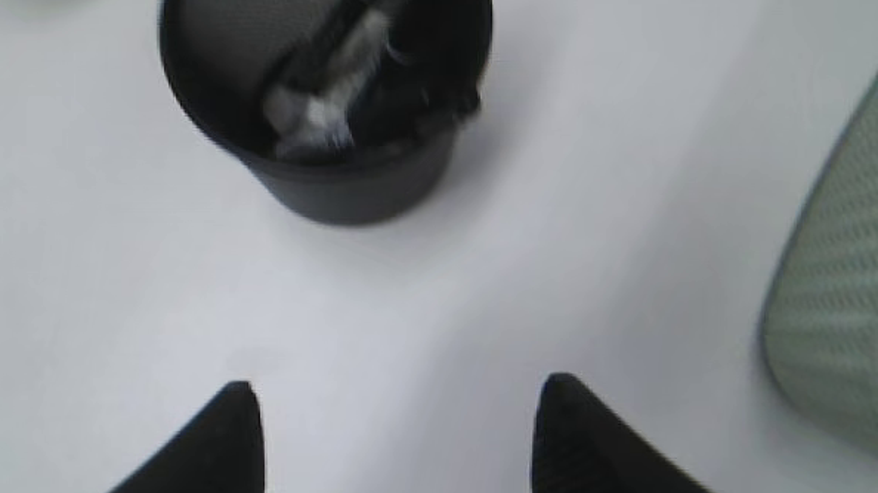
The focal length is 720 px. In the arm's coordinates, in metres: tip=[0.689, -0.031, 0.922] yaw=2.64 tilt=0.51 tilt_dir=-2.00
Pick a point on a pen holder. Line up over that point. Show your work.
Pen holder: pixel (235, 12)
Where the gripper would land: (409, 384)
Gap right in the picture ≈ -0.051 m
Gap up in the picture ≈ 0.114 m
Picture right, in the arm's axes = (cos(yaw), sin(yaw)) = (cos(2.64), sin(2.64)) = (-0.877, 0.481)
Picture up, in the arm's axes = (-sin(yaw), cos(yaw)) = (-0.481, -0.877)
Move = gap right × picture right + gap up × picture up = -0.051 × (-0.877, 0.481) + 0.114 × (-0.481, -0.877) = (-0.010, -0.125) m
Target = tip + move = (0.689, -0.031) + (-0.010, -0.125) = (0.679, -0.156) m
Length of the move = √((-0.010)² + (-0.125)²) = 0.125 m
Lined up to begin with (within 0.02 m)? 0.125 ≥ 0.02, so no
